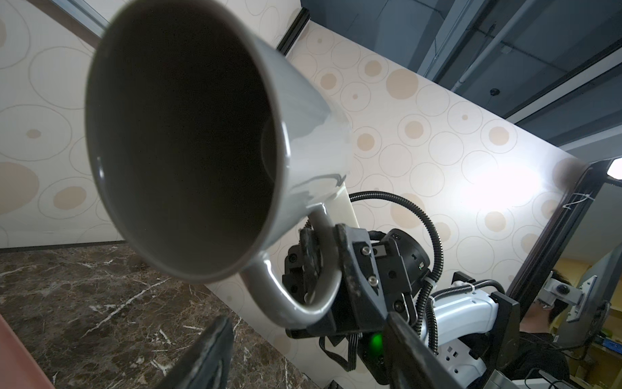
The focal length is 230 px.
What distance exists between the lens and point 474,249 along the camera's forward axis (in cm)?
69.5

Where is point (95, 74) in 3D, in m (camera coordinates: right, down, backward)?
(-0.070, -0.036, -0.072)

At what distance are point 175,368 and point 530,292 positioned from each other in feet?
2.920

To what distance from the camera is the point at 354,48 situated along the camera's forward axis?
815 mm

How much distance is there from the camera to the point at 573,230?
64.9 centimetres

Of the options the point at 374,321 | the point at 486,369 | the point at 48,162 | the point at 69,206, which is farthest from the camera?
the point at 69,206

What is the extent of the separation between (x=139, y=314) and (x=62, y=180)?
0.309 metres

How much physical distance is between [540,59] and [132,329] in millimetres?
3538

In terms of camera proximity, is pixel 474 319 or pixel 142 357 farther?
pixel 142 357

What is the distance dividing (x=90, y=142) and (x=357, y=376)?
0.844 m

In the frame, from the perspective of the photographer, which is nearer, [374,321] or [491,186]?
[374,321]

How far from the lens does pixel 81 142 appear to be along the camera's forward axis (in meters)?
0.457

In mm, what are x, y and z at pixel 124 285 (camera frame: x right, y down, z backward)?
(-427, 195, -509)

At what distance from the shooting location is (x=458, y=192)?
0.718 meters

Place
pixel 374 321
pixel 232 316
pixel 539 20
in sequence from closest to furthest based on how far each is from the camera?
pixel 374 321 → pixel 232 316 → pixel 539 20

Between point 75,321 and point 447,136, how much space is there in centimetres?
99.1

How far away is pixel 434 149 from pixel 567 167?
0.367 meters

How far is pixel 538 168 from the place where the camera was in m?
0.695

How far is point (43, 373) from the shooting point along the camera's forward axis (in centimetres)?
28.6

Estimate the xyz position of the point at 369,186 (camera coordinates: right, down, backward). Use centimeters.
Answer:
(19.3, -2.5, -75.4)

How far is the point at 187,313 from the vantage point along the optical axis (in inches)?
21.96

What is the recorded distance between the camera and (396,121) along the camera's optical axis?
765 mm

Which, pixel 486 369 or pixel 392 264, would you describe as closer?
pixel 392 264
